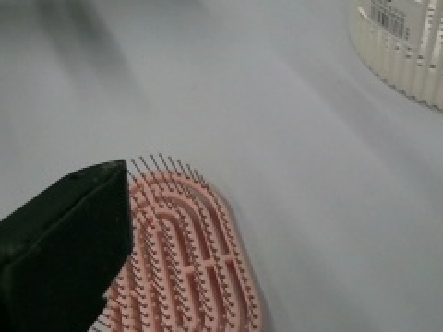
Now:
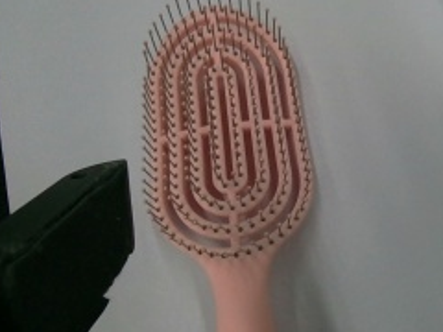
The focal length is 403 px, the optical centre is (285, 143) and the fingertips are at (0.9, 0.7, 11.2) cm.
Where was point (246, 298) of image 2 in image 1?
out of view
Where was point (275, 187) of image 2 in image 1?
[224, 323]
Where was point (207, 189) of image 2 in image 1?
out of view
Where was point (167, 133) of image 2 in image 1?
[118, 297]
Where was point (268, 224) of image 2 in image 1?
out of view
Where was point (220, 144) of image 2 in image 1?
[167, 294]
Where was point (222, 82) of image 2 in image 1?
[161, 235]
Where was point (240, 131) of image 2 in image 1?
[184, 277]
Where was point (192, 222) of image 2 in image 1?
out of view
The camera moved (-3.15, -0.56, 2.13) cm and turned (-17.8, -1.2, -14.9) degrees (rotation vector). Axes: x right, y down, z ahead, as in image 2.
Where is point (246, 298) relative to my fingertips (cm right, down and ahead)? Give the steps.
In image 1: out of view, so can't triangulate
Depth by eye ≈ 15.0 cm
Right of the camera = (x − centre x) × depth ÷ focal length = (246 − 285) × 15.0 ÷ 403 = -1.5 cm
Down from the camera = (y − centre y) × depth ÷ focal length = (298 − 143) × 15.0 ÷ 403 = 5.8 cm
From the fingertips = (right, down, depth) − fingertips = (-1.5, 5.8, 15.0) − (0.9, 0.7, 11.2) = (-2.4, 5.1, 3.8) cm
Between the fingers? no
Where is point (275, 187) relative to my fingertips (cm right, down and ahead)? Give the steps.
In image 1: (224, 323)
Lens distortion: small
Corrected for the turn = (224, 323) rotated by (17.8, 1.2, 14.9) degrees = (212, 170)
Shift in x = 212 − 275 = -63 px
Pixels from centre = 212 − 285 = -73 px
Depth = (focal length × move right − pixels from centre × move ahead) ÷ shift = (403 × (-3.15) − (-73) × 2.13) ÷ (-63) = (-1269.45 − (-155.49)) ÷ (-63) = -1113.96 ÷ (-63) = 17.7 cm
Right of the camera = (x − centre x) × depth ÷ focal length = (275 − 285) × 17.7 ÷ 403 = -0.4 cm
Down from the camera = (y − centre y) × depth ÷ focal length = (187 − 143) × 17.7 ÷ 403 = 1.9 cm
From the fingertips = (right, down, depth) − fingertips = (-0.4, 1.9, 17.7) − (0.9, 0.7, 11.2) = (-1.3, 1.2, 6.5) cm
Between the fingers? no
